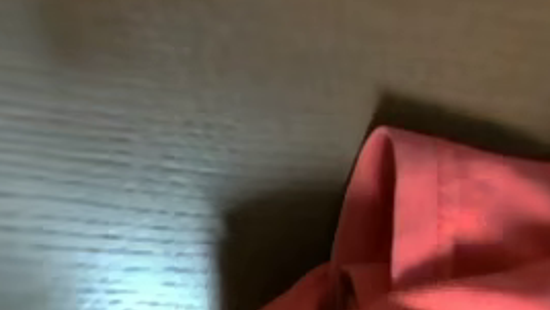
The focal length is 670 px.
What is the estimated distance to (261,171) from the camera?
0.187 metres

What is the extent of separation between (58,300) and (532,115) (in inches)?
5.81

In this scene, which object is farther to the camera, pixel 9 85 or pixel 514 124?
pixel 514 124

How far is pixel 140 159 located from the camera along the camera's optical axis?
0.582 ft

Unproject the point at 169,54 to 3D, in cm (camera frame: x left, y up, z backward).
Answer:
(2.7, 2.5, -17.1)

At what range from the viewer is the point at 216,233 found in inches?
7.44

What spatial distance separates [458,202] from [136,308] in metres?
0.095

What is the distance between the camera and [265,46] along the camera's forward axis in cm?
17.6

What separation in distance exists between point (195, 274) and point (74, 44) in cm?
7.2

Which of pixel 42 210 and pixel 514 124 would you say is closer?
pixel 42 210

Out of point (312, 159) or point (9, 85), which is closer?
point (9, 85)

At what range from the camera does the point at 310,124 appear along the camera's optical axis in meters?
0.185

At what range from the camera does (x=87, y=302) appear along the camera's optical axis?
0.613 ft

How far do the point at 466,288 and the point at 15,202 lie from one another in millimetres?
119

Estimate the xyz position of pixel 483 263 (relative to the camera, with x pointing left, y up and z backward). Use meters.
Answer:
(-0.054, -0.028, -0.173)

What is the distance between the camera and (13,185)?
6.77 inches

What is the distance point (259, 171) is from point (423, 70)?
0.173 ft

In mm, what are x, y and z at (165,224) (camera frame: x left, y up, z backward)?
(31, -20, -185)

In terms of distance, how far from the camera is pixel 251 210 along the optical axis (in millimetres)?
189

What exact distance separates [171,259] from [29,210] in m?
0.041

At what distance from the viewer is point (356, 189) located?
0.187m
